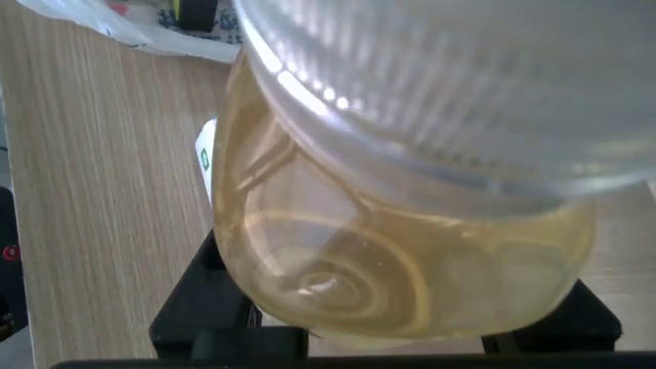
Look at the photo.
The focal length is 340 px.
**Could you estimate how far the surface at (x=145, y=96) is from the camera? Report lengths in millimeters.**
Looks like 317mm.

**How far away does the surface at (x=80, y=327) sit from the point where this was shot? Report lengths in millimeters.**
That's 244mm.

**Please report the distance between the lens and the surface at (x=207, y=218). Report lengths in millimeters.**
Somewhere near 308mm.

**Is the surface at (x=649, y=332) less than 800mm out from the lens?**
yes

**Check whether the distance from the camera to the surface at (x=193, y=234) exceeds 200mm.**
yes

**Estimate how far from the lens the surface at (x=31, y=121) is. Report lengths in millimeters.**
I'd estimate 270mm.

